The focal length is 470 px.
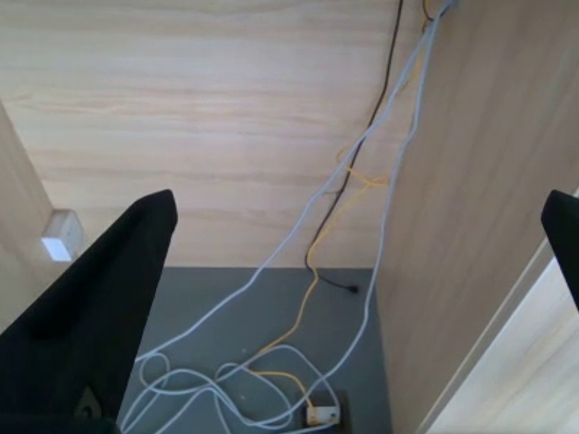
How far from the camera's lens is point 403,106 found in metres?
0.846

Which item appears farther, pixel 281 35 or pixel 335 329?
pixel 335 329

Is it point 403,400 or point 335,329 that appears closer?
point 403,400

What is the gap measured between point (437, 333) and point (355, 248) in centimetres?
43.3

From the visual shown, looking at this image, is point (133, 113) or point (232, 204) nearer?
point (133, 113)

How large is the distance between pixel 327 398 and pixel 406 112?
0.581 meters

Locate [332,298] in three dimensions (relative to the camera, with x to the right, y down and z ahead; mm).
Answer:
(101, 192, 1130)

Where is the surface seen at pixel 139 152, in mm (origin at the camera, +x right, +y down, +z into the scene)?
(-278, -118, 963)

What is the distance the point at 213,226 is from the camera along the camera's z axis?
1.096 m

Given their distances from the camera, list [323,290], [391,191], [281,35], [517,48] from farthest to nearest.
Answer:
1. [323,290]
2. [391,191]
3. [281,35]
4. [517,48]

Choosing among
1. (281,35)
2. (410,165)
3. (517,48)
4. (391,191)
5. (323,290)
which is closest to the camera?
(517,48)

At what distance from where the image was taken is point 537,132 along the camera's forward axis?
17.88 inches

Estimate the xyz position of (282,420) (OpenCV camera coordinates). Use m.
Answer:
(-0.010, 0.404, 0.977)

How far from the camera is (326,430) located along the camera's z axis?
962 mm

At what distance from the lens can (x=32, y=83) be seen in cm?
86.8

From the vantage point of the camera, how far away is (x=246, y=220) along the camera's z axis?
42.54 inches

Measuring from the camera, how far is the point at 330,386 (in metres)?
1.009

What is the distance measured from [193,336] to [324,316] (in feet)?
0.947

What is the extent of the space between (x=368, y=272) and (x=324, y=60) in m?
0.549

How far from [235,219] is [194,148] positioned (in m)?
0.197

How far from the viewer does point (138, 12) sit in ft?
2.537

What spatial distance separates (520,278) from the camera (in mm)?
472

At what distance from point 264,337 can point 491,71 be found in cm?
73.0
